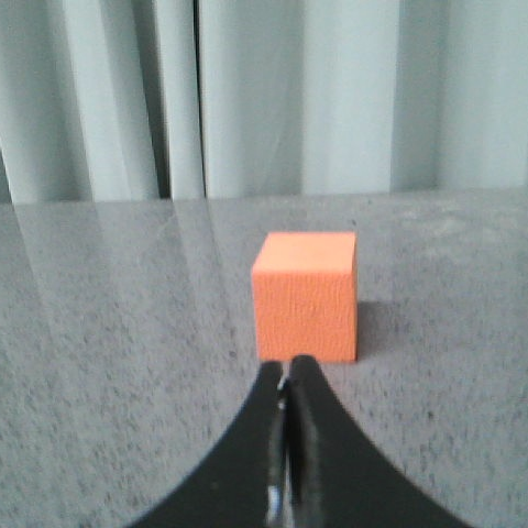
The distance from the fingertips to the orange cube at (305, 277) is one hundred ninety-four millimetres.
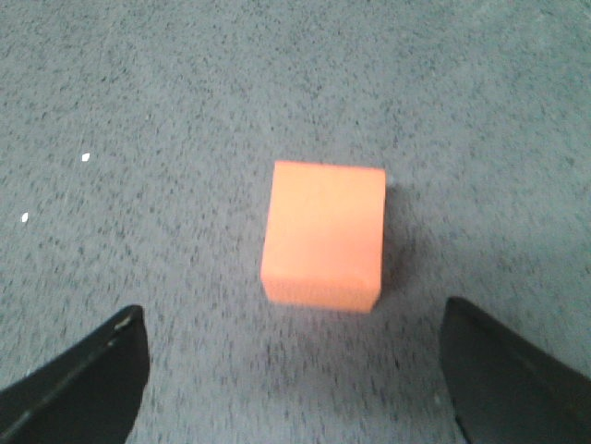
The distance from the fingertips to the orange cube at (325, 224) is one hundred seventeen millimetres.
